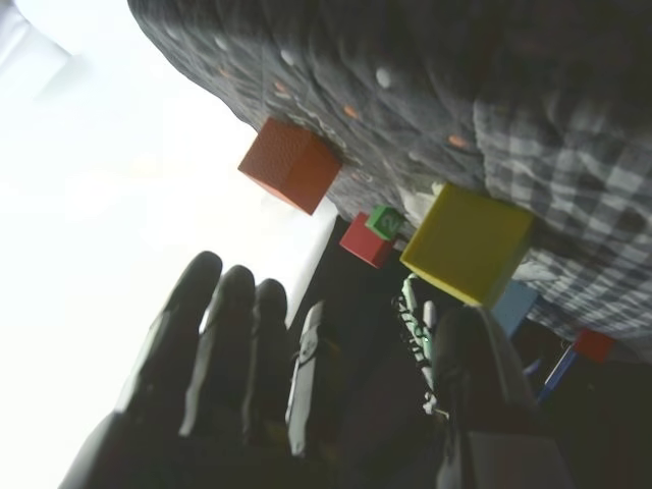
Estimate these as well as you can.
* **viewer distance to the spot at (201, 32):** 22 cm
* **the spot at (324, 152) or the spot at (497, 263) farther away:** The spot at (324, 152)
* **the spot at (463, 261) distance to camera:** 22 cm
